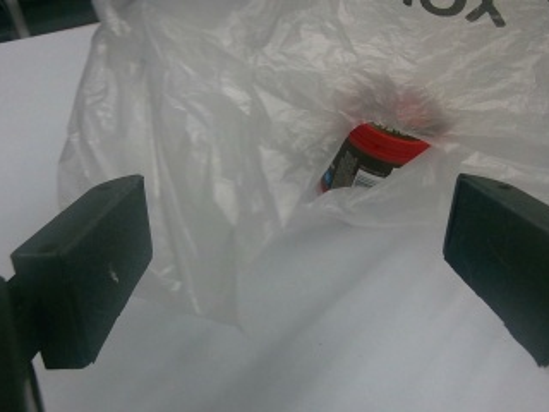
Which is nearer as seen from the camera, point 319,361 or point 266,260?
point 319,361

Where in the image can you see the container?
(371,155)

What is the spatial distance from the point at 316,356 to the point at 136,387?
0.303ft

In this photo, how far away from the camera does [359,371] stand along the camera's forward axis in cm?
19.7

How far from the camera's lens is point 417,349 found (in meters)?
0.210

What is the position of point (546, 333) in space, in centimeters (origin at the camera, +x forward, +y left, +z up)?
(7.5, -5.5, -2.6)

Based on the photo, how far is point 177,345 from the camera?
7.66 inches

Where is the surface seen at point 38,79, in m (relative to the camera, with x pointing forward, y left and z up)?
(0.323, 0.208, 0.111)

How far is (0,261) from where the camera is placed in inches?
8.32

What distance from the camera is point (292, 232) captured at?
0.826ft

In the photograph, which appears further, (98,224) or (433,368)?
(433,368)

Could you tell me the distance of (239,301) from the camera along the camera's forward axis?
0.704 feet

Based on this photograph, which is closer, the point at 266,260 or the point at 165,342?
the point at 165,342

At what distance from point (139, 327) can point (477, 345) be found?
0.192 meters

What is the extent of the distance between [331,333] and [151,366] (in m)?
0.097

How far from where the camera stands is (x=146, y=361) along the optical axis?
18.8 centimetres

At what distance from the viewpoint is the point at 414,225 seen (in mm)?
268
